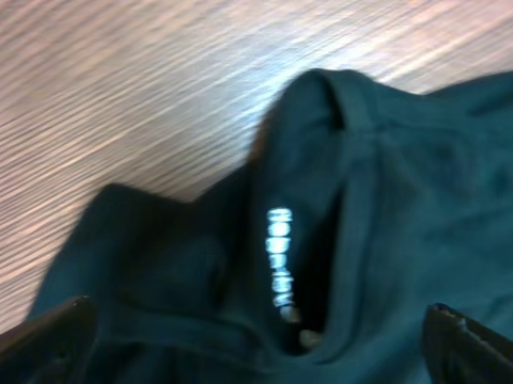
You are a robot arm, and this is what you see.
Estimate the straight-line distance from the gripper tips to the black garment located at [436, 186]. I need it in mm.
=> Approx. 147 mm.
